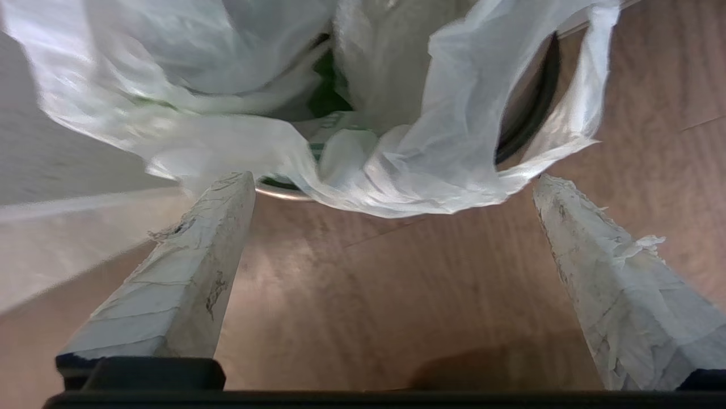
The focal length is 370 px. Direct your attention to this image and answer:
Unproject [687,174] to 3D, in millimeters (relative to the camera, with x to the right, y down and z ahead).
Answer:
(304, -30, 342)

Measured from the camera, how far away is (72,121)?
0.499 ft

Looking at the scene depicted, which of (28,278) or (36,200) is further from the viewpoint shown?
(28,278)

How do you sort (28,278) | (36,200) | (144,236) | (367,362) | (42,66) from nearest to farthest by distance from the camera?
(42,66) < (36,200) < (367,362) < (144,236) < (28,278)

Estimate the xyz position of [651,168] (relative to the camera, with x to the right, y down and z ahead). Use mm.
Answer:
(279, -36, 353)

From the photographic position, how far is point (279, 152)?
0.155m

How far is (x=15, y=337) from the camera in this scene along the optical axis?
36.78 inches

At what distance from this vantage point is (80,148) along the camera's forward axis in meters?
0.366

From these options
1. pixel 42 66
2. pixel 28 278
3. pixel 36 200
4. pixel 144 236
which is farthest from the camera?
pixel 28 278

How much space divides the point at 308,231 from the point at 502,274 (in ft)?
0.877

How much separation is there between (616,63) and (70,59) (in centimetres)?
42.8

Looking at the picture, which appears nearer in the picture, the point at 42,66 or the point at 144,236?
the point at 42,66

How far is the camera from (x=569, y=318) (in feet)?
1.305

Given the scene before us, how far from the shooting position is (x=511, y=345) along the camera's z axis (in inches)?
16.75

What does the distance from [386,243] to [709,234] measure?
0.328 metres

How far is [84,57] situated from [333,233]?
1.269 feet

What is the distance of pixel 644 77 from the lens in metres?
0.348

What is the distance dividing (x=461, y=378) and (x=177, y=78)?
45.1 cm

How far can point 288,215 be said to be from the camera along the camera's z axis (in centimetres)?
54.1

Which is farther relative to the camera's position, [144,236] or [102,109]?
[144,236]

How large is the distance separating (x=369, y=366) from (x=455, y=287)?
0.579 feet

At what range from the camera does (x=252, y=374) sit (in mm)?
613

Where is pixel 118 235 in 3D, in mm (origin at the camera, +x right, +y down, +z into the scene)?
(-490, 59, 717)
